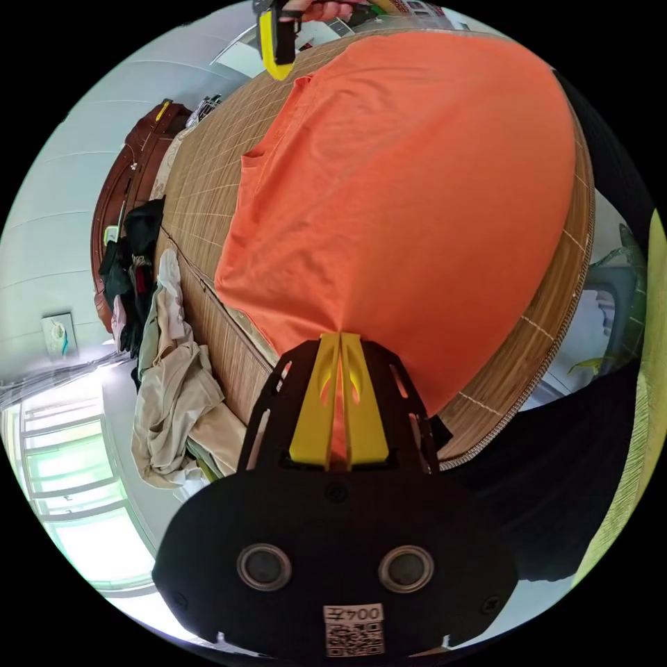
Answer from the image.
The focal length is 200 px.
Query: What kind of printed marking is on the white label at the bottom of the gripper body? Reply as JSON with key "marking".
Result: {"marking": "QR code"}
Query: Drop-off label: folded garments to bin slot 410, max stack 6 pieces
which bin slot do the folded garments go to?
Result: Slot 410
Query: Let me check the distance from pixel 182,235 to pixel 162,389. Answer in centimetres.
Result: 61.2 centimetres
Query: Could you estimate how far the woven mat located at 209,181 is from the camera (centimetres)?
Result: 43.7 centimetres
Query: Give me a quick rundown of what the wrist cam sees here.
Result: A gripper with yellow fingertips is at an orange garment spread out on a brown slatted mat. A second yellow-and-black tool is held by a hand at the top edge. Off to the left there are piled clothes, a brown piece of furniture and a bright window.
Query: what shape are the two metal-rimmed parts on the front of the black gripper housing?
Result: Round
